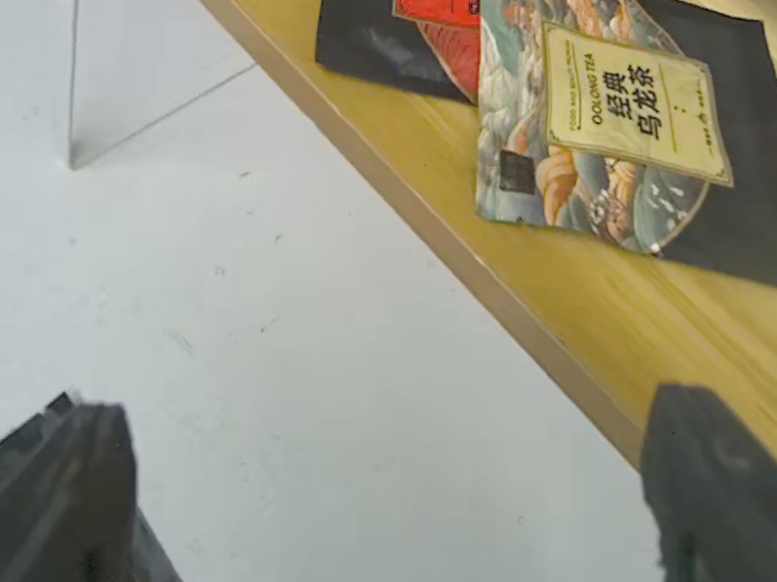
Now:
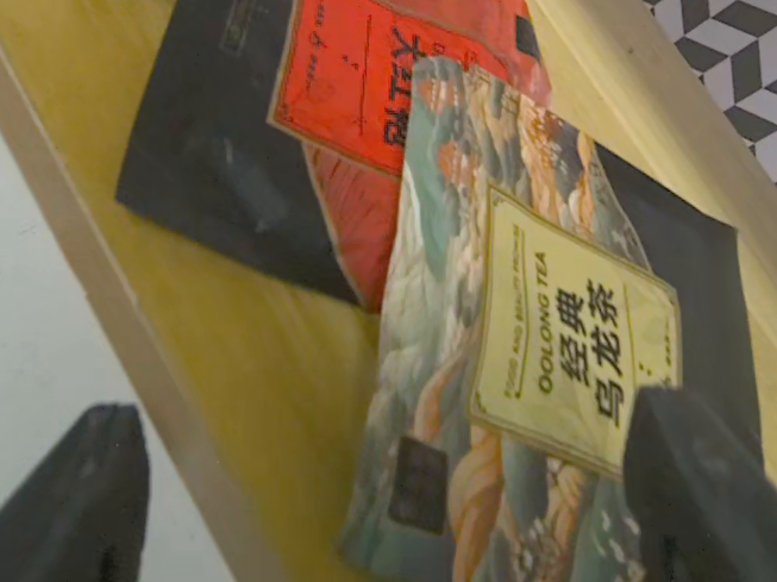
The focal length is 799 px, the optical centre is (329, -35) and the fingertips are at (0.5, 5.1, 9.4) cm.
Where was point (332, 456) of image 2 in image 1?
[464, 171]
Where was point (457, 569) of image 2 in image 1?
[547, 210]
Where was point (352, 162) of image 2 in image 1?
[450, 27]
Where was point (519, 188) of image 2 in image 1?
[567, 20]
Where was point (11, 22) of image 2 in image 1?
out of view
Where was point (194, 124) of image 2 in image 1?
[350, 23]
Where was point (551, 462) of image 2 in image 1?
[609, 160]
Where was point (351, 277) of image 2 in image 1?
[460, 86]
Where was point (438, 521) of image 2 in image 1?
[530, 188]
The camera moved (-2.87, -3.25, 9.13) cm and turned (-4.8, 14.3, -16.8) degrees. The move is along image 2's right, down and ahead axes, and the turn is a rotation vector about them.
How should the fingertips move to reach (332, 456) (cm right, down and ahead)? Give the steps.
Same point in image 1: (464, 171)
Lens distortion: small
Corrected for the turn = (464, 171) rotated by (4.8, -14.3, 16.8) degrees = (211, 102)
Shift in y = 102 - 456 = -354 px
Pixels from centre = 102 - (-35) = 137 px
Depth = (focal length * move down - pixels from centre * move ahead) / shift = (799 * (-3.25) - 137 * 9.13) / (-354) = (-2596.75 - 1250.81) / (-354) = -3847.56 / (-354) = 10.9 cm
Right of the camera: about 0.0 cm
Down from the camera: about 6.3 cm
From the fingertips = (right, down, depth) - fingertips = (0.0, 6.3, 10.9) - (0.5, 5.1, 9.4) = (-0.5, 1.2, 1.5) cm
Between the fingers? maybe
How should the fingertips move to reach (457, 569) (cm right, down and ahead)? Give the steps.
Same point in image 1: (547, 210)
Lens distortion: small
Corrected for the turn = (547, 210) rotated by (4.8, -14.3, 16.8) degrees = (277, 155)
Shift in y = 155 - 569 = -414 px
Pixels from centre = 155 - (-35) = 190 px
Depth = (focal length * move down - pixels from centre * move ahead) / shift = (799 * (-3.25) - 190 * 9.13) / (-414) = (-2596.75 - 1734.7) / (-414) = -4331.45 / (-414) = 10.5 cm
Right of the camera: about 1.6 cm
Down from the camera: about 7.4 cm
From the fingertips = (right, down, depth) - fingertips = (1.6, 7.4, 10.5) - (0.5, 5.1, 9.4) = (1.1, 2.3, 1.1) cm
Between the fingers? no
